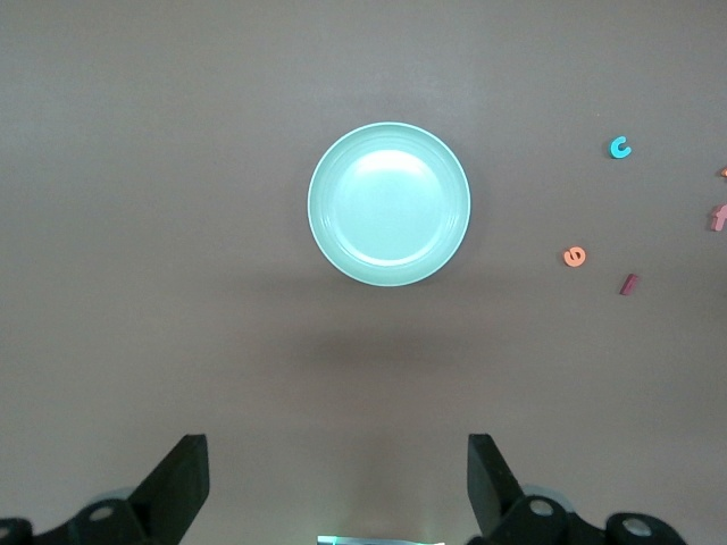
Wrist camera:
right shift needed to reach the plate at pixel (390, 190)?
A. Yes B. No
A
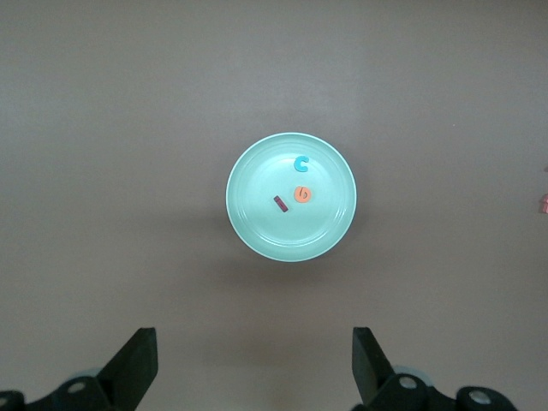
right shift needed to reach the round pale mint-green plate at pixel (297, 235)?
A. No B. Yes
B
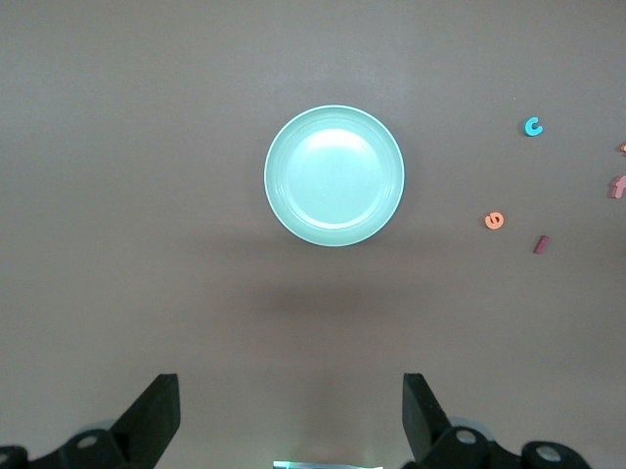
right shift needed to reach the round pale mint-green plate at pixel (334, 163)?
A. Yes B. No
A
